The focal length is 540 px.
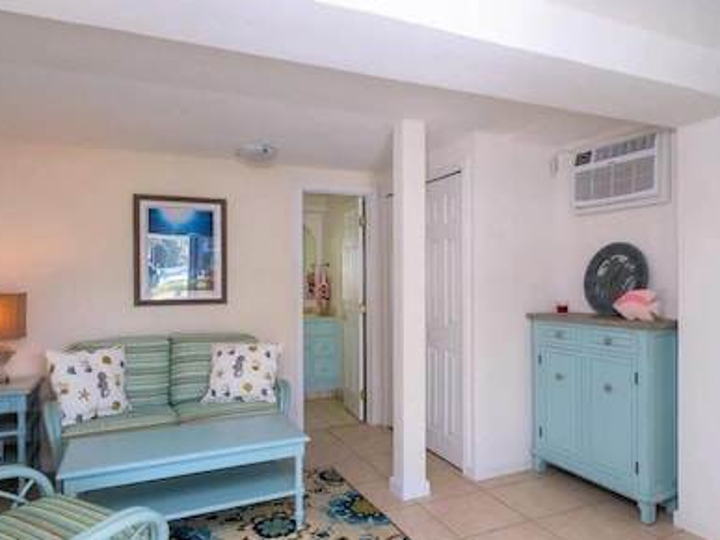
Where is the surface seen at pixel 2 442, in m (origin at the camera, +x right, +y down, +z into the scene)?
(-2.10, 1.02, 3.26)

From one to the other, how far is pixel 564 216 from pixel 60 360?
330 cm

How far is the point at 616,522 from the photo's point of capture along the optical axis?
2692 mm

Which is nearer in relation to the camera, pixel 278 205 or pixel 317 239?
pixel 278 205

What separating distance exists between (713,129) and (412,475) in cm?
236

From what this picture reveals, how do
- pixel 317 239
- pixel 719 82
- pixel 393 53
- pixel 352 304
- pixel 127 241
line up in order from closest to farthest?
pixel 393 53
pixel 719 82
pixel 127 241
pixel 352 304
pixel 317 239

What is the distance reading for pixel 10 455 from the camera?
336 centimetres

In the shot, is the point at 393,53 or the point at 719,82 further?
the point at 719,82

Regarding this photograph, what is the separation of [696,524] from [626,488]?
349mm

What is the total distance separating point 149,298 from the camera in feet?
12.9

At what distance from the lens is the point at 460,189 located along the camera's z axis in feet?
11.5

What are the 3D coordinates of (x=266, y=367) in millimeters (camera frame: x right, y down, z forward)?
(-611, 657, 3603)

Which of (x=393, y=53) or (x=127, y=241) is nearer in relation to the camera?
(x=393, y=53)

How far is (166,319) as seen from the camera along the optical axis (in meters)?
3.98

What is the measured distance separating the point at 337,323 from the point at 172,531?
133 inches

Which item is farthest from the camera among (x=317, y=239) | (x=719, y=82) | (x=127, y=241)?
(x=317, y=239)

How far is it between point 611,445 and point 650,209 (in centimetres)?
137

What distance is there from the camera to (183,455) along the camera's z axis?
8.08ft

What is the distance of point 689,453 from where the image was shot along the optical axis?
8.42 feet

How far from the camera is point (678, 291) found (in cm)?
276

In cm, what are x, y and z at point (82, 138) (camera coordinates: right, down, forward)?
(-173, -81, 357)

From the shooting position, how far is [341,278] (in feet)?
20.0

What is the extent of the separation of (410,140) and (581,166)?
1.15 metres
